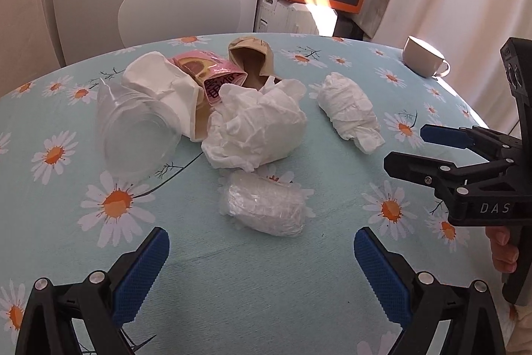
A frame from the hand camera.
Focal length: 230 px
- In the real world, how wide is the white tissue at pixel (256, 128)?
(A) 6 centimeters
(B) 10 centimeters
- (A) 6 centimeters
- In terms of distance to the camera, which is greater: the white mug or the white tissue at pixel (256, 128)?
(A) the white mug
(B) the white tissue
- (A) the white mug
